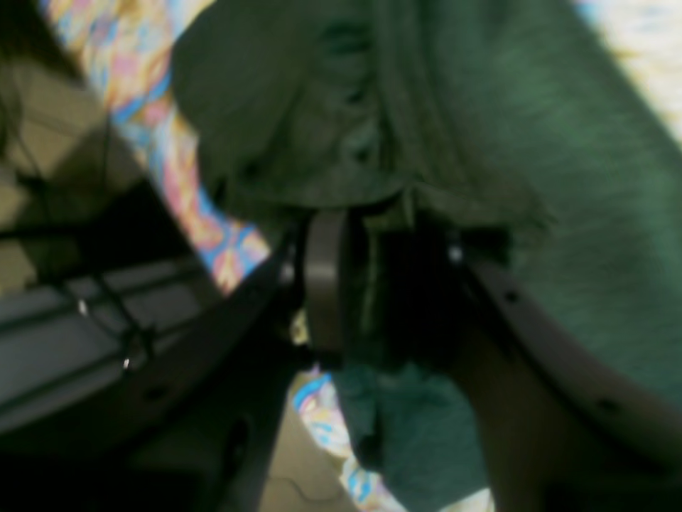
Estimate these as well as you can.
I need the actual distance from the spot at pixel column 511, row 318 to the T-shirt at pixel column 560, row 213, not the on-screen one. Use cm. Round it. Approximately 8 cm.
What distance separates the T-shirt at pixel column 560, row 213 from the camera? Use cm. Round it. 13 cm or so.
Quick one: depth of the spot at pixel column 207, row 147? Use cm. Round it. Around 17 cm.
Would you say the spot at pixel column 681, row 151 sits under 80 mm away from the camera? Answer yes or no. no
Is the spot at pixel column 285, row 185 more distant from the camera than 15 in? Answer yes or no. no
